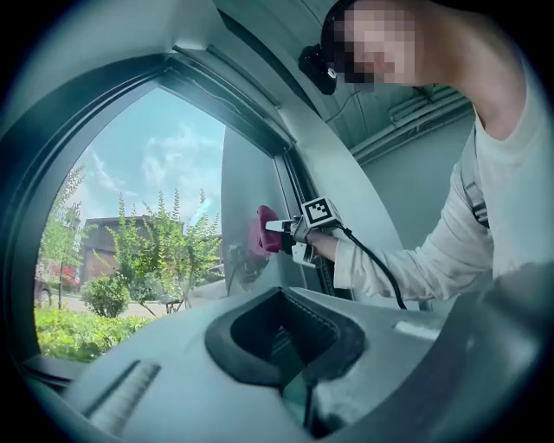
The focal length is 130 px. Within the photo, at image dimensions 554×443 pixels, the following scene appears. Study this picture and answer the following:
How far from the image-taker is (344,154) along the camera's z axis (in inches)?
20.85

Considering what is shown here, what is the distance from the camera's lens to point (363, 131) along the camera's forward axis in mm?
1613

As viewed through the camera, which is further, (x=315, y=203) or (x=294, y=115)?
(x=294, y=115)

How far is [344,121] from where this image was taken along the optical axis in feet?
4.718

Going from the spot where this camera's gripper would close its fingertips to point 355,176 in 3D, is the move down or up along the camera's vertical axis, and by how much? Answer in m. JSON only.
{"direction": "up", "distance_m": 0.243}

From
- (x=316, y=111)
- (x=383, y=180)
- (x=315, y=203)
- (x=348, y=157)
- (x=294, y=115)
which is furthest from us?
(x=383, y=180)

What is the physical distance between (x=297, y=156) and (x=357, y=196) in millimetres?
402

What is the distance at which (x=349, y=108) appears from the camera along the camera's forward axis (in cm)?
127.2

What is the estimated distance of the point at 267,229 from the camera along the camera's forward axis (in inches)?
14.23

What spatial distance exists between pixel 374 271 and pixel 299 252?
0.548 feet

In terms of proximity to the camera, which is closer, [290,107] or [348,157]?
[348,157]

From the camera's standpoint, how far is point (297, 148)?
0.709m

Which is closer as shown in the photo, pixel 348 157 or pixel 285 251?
pixel 285 251

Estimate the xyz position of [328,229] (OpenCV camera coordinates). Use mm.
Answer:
(123, 21, 304)

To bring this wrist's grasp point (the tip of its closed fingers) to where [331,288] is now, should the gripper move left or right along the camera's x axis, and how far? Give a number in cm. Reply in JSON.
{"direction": "right", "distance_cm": 18.5}

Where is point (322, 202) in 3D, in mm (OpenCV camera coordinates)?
(103, -42, 290)

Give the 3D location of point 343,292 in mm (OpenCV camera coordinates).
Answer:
(247, 272, 427)

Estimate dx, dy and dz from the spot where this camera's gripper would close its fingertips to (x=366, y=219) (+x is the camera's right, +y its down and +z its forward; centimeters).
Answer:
(32.6, -6.0, 32.6)

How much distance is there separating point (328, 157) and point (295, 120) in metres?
0.450

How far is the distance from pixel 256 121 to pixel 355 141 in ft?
6.710

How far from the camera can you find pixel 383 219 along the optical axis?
397mm

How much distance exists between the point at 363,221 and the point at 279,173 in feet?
1.520

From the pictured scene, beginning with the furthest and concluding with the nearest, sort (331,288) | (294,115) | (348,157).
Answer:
1. (294,115)
2. (348,157)
3. (331,288)

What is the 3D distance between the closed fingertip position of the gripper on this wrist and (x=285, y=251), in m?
0.250

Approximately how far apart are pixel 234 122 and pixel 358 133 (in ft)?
6.851

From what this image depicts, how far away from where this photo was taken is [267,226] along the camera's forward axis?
1.178 feet

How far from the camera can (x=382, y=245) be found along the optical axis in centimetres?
38.4
